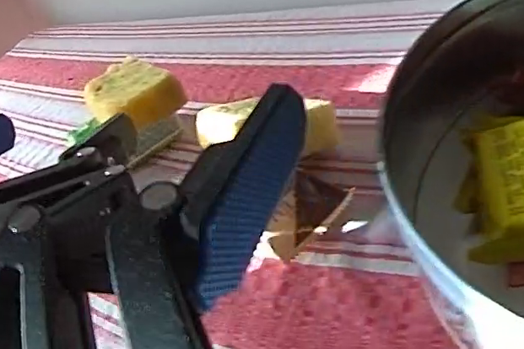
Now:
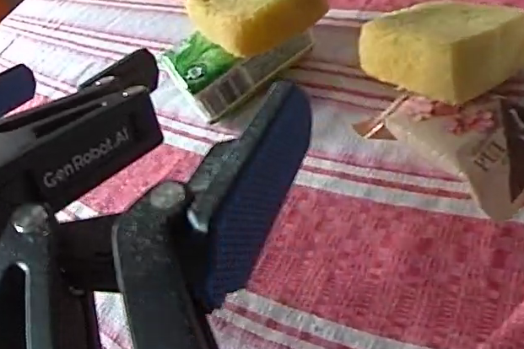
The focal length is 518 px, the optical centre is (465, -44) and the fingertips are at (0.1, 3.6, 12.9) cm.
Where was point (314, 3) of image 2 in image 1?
[173, 95]
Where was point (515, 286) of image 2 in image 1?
[293, 309]
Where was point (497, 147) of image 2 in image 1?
[287, 205]
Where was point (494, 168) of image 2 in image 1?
[283, 220]
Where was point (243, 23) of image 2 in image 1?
[119, 108]
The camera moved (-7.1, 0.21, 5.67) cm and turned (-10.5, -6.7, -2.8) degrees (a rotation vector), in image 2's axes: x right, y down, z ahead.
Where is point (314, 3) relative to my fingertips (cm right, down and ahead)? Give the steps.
Same point in image 1: (173, 95)
Lens distortion: too large to triangulate
Depth ≈ 22.9 cm
Right of the camera ≈ -6.9 cm
Down from the camera ≈ 2.2 cm
From the fingertips = (right, down, depth) - fingertips = (-6.9, 2.2, 22.9) - (0.1, 3.6, 12.9) = (-7.0, -1.4, 10.0) cm
Is that point where the fingertips would close? no
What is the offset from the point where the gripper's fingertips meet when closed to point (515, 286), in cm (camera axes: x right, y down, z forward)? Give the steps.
Same point in image 1: (293, 309)
Lens distortion: too large to triangulate
Depth ≈ 14.0 cm
Right of the camera ≈ 1.6 cm
Down from the camera ≈ 10.5 cm
From the fingertips = (right, down, depth) - fingertips = (1.6, 10.5, 14.0) - (0.1, 3.6, 12.9) = (1.5, 6.9, 1.1) cm
Is that point where the fingertips would close? no
